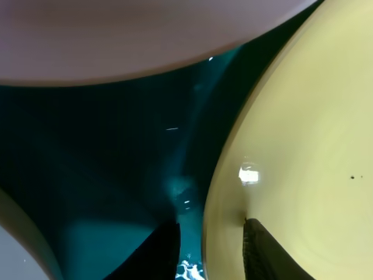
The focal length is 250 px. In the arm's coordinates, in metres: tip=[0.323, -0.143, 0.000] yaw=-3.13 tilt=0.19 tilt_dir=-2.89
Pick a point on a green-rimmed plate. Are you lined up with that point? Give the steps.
Green-rimmed plate: at (350, 155)
Where the gripper would land: (208, 224)
Offset right in the image ≈ 0.058 m
Offset up in the image ≈ 0.023 m
Image right, in the arm's axes = (cos(yaw), sin(yaw)) = (cos(-3.13), sin(-3.13)) = (-1.000, -0.012)
Image up, in the arm's axes = (-sin(yaw), cos(yaw)) = (0.012, -1.000)
Move = offset right × image right + offset up × image up = 0.058 × (-1.000, -0.012) + 0.023 × (0.012, -1.000) = (-0.058, -0.024) m
Goal = tip + move = (0.323, -0.143) + (-0.058, -0.024) = (0.265, -0.167) m
Distance to move = √((-0.058)² + (-0.024)²) = 0.063 m
Lined up (within 0.02 m)? 0.063 ≥ 0.02, so no
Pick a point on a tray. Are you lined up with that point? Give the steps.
Tray: at (78, 155)
Where the gripper would land: (208, 224)
Offset right in the image ≈ -0.042 m
Offset up in the image ≈ 0.031 m
Image right, in the arm's axes = (cos(yaw), sin(yaw)) = (cos(-3.13), sin(-3.13)) = (-1.000, -0.012)
Image up, in the arm's axes = (-sin(yaw), cos(yaw)) = (0.012, -1.000)
Move = offset right × image right + offset up × image up = -0.042 × (-1.000, -0.012) + 0.031 × (0.012, -1.000) = (0.042, -0.030) m
Goal = tip + move = (0.323, -0.143) + (0.042, -0.030) = (0.365, -0.173) m
Distance to move = √(0.042² + (-0.030)²) = 0.052 m
Lined up (within 0.02 m)? 0.052 ≥ 0.02, so no
